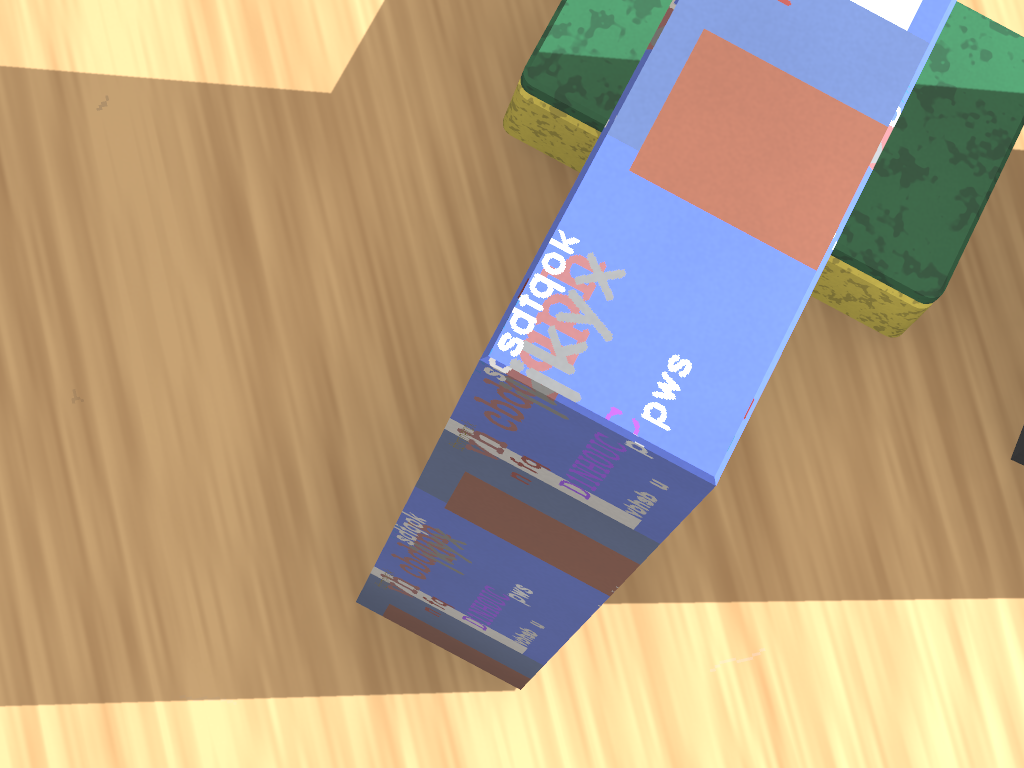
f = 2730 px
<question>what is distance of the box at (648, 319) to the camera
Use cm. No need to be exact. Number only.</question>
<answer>38</answer>
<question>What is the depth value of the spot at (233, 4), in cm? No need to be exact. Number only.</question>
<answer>56</answer>
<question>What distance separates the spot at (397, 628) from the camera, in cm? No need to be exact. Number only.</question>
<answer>53</answer>
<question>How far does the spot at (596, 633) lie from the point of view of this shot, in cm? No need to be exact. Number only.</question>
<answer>54</answer>
